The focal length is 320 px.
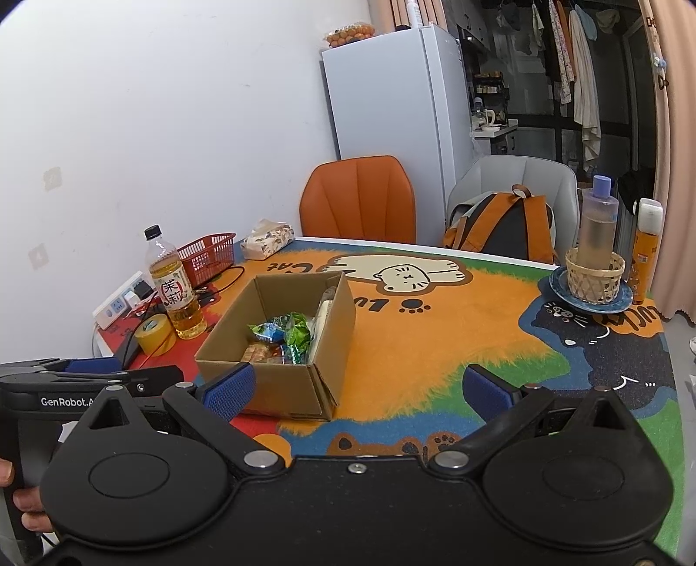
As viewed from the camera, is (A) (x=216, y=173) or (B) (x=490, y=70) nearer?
(A) (x=216, y=173)

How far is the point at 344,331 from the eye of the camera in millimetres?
435

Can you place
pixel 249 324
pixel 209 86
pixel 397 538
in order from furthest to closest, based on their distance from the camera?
pixel 209 86
pixel 249 324
pixel 397 538

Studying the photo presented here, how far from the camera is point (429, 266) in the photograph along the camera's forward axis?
67.5cm

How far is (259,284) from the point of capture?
1.691 feet

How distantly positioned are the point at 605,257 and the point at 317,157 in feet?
4.03

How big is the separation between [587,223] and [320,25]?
58.10 inches

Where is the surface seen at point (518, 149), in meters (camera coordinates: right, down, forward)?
(1.542, -1.316, 2.628)

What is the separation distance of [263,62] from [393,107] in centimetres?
56.0

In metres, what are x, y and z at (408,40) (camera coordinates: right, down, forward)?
(0.202, -0.967, 0.993)

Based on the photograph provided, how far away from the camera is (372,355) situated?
1.521 feet

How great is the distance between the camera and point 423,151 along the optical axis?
1.23 metres

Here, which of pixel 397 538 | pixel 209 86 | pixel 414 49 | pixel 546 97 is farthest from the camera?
pixel 546 97

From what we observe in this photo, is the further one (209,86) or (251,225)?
(251,225)

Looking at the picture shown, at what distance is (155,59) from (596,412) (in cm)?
117.3

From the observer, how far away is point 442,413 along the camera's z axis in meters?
0.35

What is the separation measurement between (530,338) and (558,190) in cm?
62.8

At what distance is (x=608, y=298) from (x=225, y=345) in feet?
1.95

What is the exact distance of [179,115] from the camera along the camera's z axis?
2.648 feet

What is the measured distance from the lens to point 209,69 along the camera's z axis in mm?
835

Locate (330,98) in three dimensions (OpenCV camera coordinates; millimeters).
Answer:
(-119, -850, 1289)

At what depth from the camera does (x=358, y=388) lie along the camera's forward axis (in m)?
0.41
